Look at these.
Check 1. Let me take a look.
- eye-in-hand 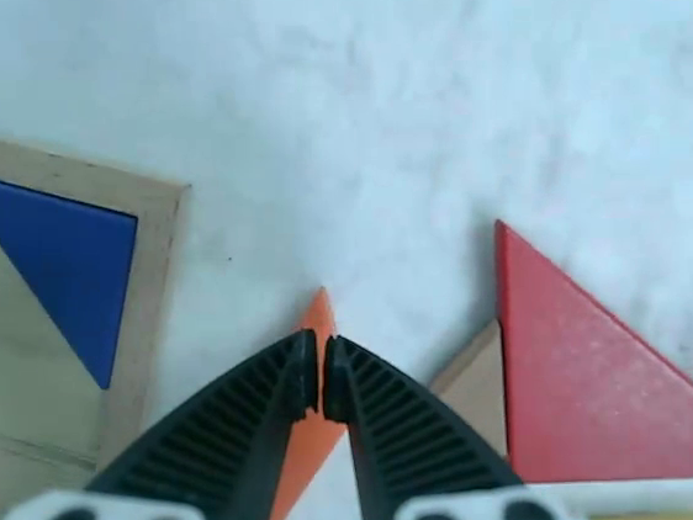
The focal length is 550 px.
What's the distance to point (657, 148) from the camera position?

about 12 cm

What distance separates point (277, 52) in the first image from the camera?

about 12 cm

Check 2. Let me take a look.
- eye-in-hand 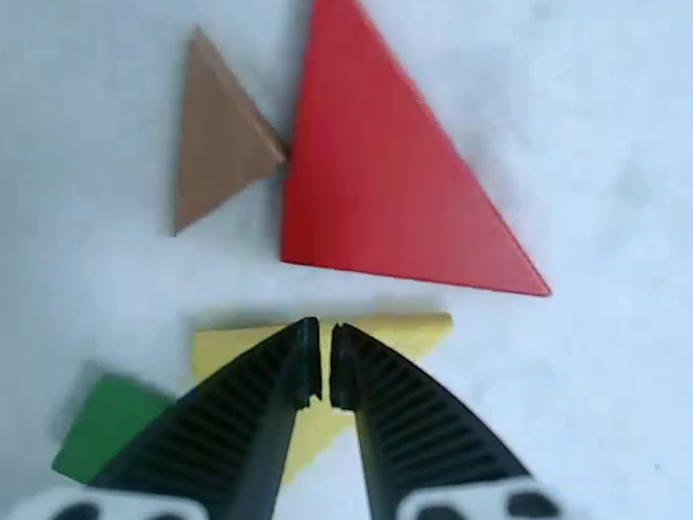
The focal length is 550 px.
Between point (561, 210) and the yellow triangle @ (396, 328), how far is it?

about 5 cm

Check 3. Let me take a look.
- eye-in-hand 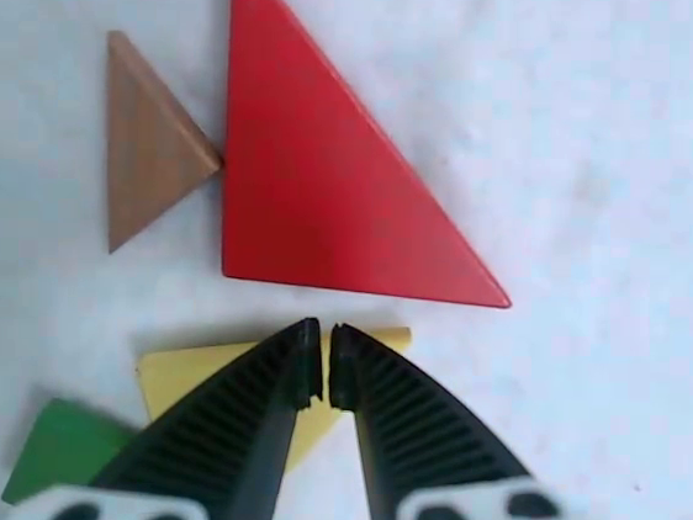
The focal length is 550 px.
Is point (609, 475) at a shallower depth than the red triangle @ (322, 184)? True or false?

false

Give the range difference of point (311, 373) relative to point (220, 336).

about -2 cm

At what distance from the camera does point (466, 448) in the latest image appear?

about 9 cm

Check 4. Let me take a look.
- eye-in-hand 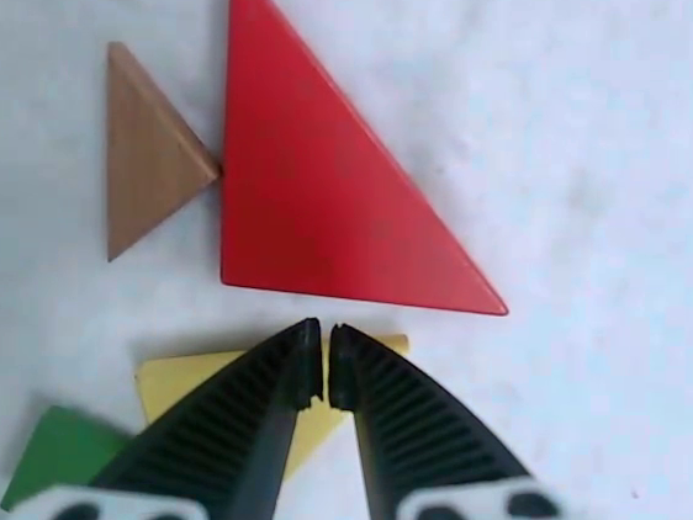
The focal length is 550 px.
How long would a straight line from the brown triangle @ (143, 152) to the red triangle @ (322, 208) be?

about 4 cm

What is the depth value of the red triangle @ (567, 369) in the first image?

about 13 cm

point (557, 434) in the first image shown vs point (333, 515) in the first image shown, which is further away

point (333, 515) in the first image shown

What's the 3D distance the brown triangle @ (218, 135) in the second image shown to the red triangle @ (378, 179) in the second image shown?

about 4 cm

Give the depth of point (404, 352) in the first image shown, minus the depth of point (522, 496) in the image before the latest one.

6 cm

